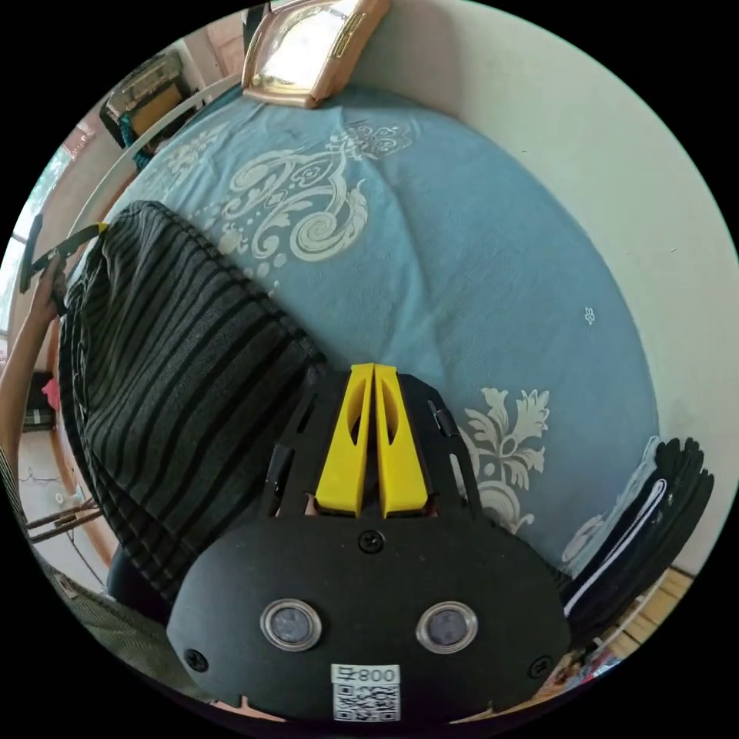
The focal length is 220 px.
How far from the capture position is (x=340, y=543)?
0.141ft

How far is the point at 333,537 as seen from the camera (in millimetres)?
44

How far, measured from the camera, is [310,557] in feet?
0.130

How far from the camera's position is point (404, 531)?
46 millimetres

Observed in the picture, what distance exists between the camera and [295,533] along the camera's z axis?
0.144ft

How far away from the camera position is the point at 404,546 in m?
0.043

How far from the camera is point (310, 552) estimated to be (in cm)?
4.1

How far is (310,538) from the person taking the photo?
0.044 m

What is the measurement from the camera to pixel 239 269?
0.132 metres
